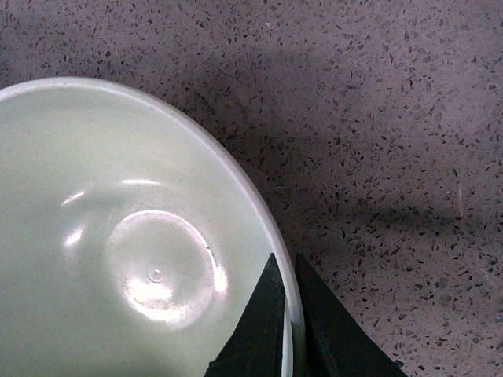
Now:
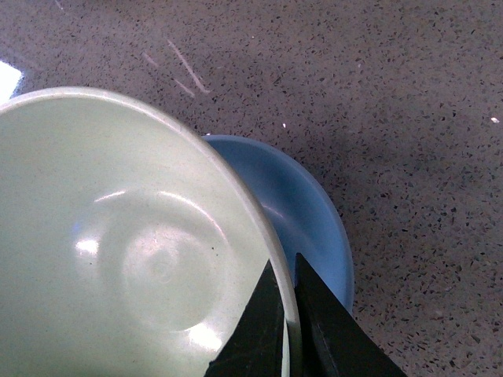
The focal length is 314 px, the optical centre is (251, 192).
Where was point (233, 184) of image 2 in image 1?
moved
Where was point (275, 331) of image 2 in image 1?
on the gripper
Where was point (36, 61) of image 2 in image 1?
out of view
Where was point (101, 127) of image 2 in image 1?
moved
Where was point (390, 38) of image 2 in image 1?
out of view
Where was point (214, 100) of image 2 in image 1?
out of view
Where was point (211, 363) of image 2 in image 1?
moved
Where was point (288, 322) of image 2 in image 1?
on the gripper
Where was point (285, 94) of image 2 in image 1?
out of view
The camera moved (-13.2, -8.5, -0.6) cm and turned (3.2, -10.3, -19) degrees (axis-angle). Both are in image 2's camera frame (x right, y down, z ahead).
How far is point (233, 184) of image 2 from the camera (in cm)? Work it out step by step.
In image 1: it moved, so can't triangulate
Estimated depth ~ 7.5 cm
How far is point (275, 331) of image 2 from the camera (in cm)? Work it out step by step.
In image 1: it moves with the camera, so can't triangulate
Estimated depth ~ 6.6 cm
